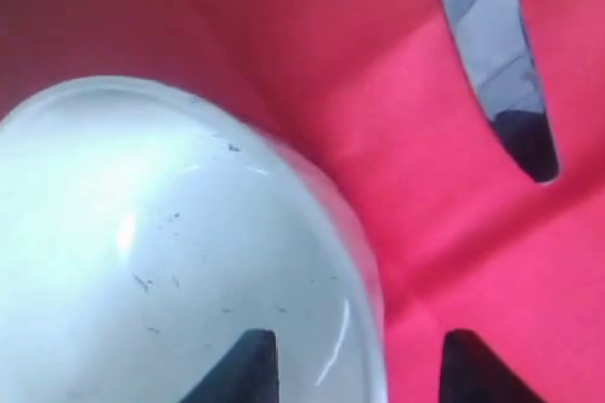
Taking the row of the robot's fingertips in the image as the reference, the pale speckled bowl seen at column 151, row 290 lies above it.
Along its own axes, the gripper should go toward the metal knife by 3.4 cm to the right and 5.7 cm up.
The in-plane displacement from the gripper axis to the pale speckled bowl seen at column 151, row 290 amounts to 6.6 cm to the left and 2.3 cm down.
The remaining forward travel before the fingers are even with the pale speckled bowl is 7.4 cm.
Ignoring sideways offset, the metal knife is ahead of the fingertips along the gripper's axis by 4.7 cm.
